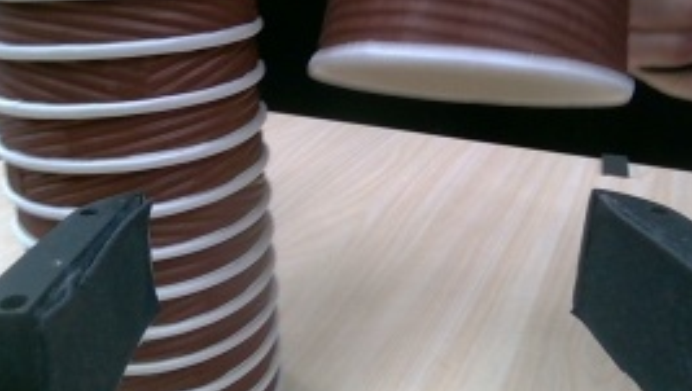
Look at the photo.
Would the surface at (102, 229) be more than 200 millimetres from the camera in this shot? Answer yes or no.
No
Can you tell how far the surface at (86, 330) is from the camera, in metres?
Roughly 0.073 metres.
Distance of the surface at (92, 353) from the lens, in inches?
Roughly 3.0 inches.
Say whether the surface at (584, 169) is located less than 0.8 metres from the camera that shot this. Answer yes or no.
Yes
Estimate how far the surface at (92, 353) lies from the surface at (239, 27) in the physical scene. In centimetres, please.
Somewhere around 11.1 centimetres.
